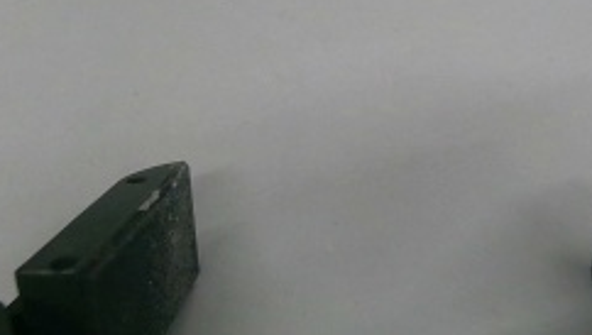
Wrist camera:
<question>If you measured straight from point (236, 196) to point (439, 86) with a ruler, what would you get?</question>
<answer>The 3D distance between point (236, 196) and point (439, 86) comes to 5.4cm.</answer>
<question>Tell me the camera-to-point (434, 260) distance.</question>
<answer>In this image, the depth of point (434, 260) is roughly 10.6cm.</answer>
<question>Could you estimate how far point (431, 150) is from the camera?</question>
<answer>The camera sees point (431, 150) at a depth of 11.7cm.</answer>
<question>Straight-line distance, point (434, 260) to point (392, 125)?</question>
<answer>The estimated distance from point (392, 125) to point (434, 260) is 3.3cm.</answer>
